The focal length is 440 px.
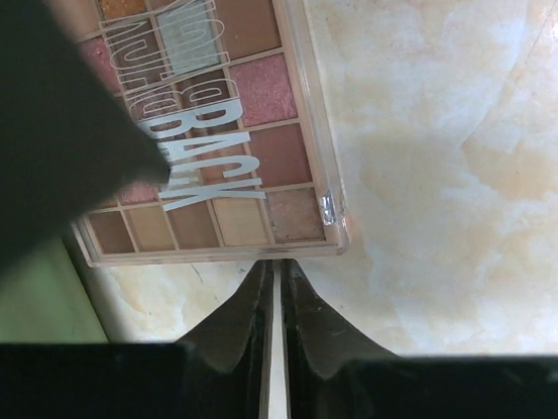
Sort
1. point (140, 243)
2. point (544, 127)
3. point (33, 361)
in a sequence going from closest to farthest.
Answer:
1. point (33, 361)
2. point (544, 127)
3. point (140, 243)

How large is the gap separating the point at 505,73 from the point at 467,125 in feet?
0.049

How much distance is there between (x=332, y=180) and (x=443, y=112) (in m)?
0.035

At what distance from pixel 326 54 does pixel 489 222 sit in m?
0.065

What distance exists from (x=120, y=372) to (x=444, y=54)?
107 mm

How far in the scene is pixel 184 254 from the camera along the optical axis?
0.156 m

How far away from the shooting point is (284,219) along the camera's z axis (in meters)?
0.137

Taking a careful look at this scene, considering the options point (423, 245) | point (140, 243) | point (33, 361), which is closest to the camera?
point (33, 361)

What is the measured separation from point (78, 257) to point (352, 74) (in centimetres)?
14.0

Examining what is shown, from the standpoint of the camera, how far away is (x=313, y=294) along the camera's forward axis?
0.359 feet

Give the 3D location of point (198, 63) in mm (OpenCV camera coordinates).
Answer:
(-24, -43, 129)

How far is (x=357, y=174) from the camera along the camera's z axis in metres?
0.129

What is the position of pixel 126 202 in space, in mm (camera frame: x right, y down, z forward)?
(-55, -3, 157)

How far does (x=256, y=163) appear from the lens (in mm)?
132

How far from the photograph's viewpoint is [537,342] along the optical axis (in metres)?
0.129

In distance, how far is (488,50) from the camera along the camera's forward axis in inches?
4.16

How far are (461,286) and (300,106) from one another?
7.2cm

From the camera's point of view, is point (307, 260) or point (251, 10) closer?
point (251, 10)

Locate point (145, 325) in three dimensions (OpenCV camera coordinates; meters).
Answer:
(-0.059, 0.051, 0.192)

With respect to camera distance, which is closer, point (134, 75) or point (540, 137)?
point (540, 137)

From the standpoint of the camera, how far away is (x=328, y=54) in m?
0.119

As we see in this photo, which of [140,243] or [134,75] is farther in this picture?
[140,243]

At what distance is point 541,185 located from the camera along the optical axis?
11.2 centimetres
